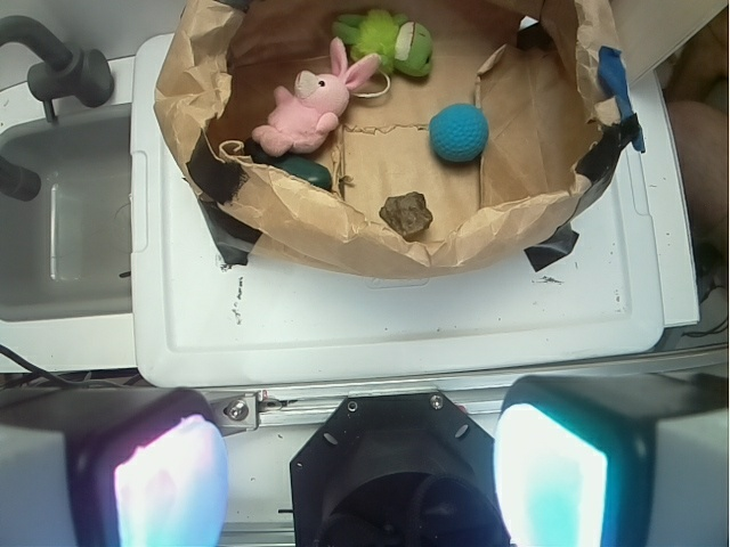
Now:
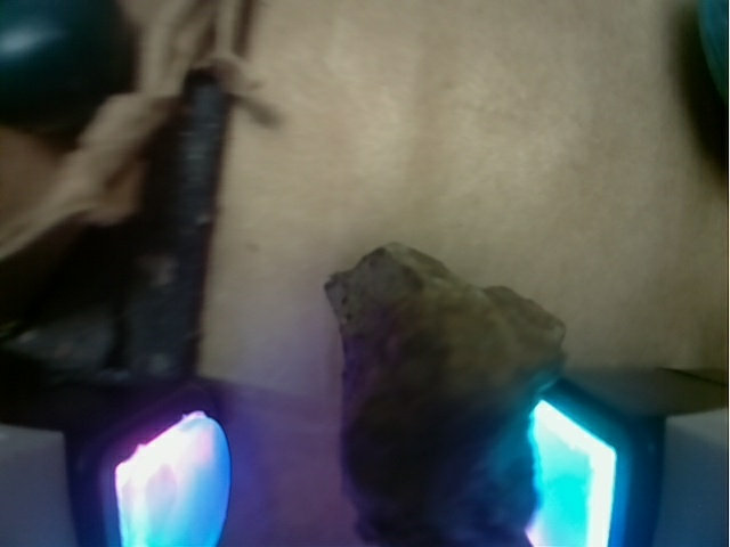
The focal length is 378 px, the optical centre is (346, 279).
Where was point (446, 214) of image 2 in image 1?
[392, 196]
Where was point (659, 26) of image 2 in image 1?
[426, 146]
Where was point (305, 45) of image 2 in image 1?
[355, 171]
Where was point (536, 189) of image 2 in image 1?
[409, 186]
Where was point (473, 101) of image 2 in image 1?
[391, 173]
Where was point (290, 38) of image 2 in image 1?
[351, 170]
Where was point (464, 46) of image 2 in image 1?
[386, 163]
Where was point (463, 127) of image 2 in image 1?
[390, 178]
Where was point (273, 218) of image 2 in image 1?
[356, 206]
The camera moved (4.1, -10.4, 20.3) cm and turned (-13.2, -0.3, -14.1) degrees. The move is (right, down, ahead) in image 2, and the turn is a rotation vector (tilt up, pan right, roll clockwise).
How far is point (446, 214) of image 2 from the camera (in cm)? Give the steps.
In image 1: (392, 196)
Lens distortion: small
With the camera's turn undone = (392, 196) rotated by (13.2, 0.3, 14.1) degrees = (429, 115)
Shift in y = 115 - 214 = -99 px
Pixels from centre = 115 - 279 = -164 px
Depth = (focal length × move down - pixels from centre × move ahead) / shift = (378 × (-10.4) - (-164) × 20.3) / (-99) = (-3931.2 - (-3329.2)) / (-99) = -602 / (-99) = 6.1 cm
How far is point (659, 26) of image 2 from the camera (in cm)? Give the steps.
In image 1: (426, 146)
Lens distortion: too large to triangulate
Depth by eye ≈ 5.3 cm
